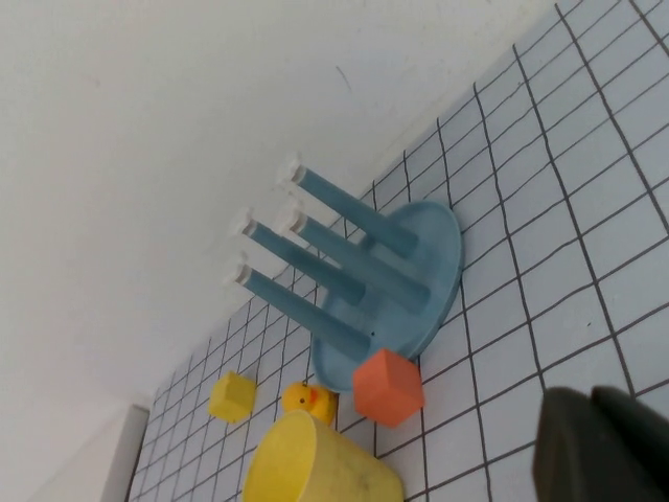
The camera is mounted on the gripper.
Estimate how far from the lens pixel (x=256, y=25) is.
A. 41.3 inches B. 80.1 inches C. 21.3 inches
C
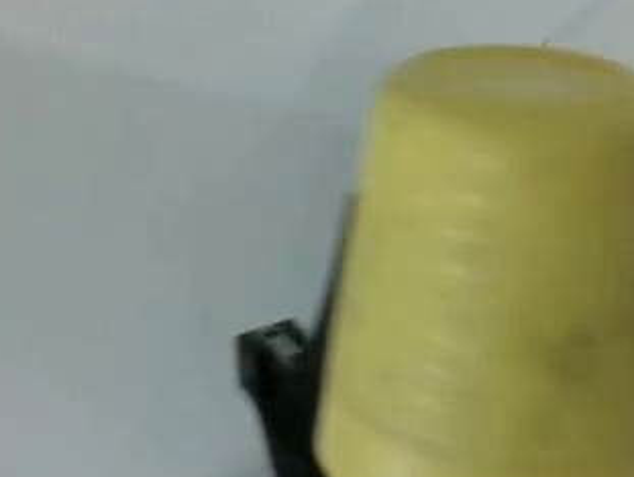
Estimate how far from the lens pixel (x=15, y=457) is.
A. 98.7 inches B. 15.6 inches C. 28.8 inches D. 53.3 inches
D
